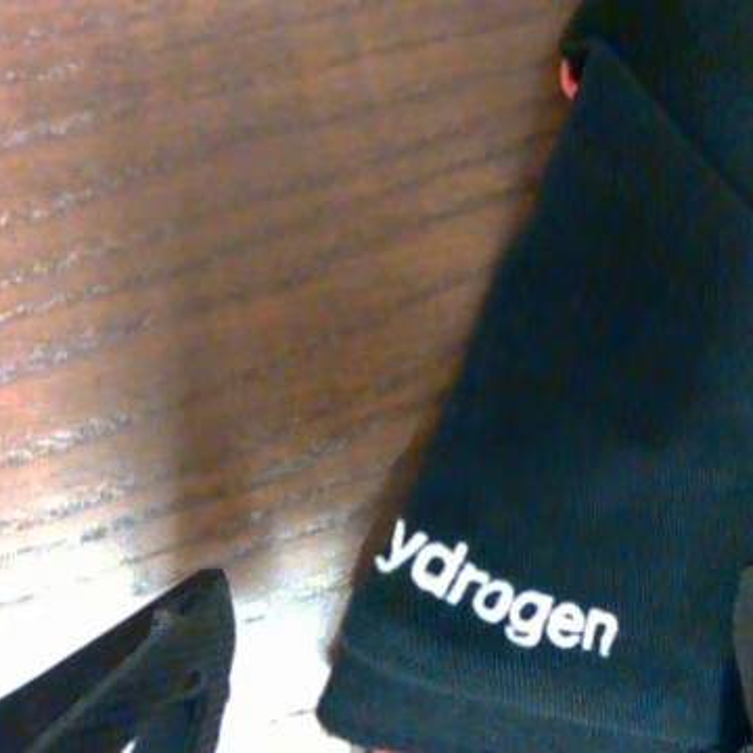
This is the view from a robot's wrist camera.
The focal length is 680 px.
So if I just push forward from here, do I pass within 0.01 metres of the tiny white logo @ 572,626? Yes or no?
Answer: no
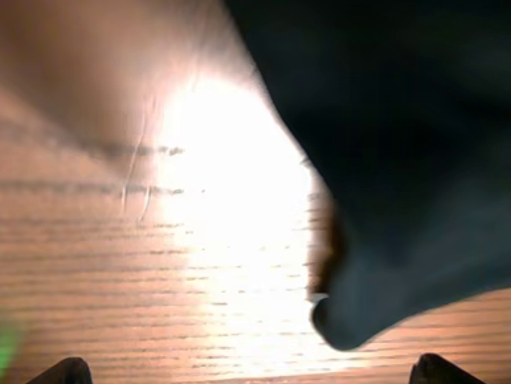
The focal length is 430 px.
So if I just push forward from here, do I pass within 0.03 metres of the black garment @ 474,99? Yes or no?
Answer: no
